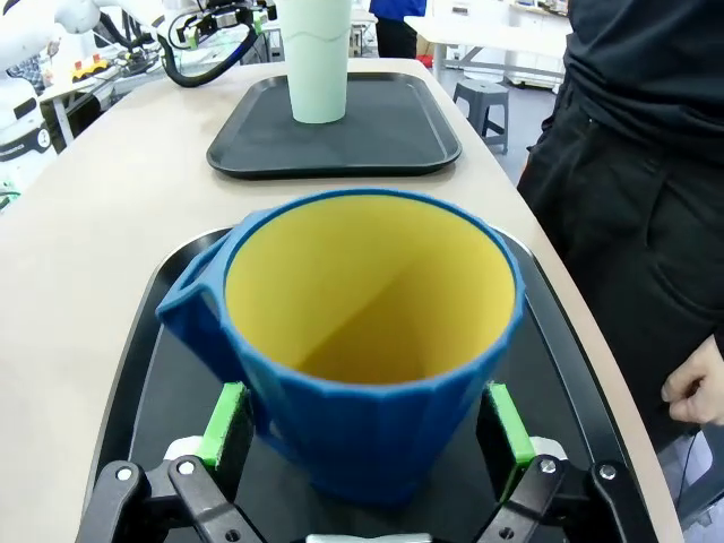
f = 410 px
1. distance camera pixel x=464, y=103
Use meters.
That's 2.506 m.
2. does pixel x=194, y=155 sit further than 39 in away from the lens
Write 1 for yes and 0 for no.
0
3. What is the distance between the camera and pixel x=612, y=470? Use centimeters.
It's 7.9 cm away.
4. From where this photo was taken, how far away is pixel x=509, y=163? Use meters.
Somewhere near 2.336 m.
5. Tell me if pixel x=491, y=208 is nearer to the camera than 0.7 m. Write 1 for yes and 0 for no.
1
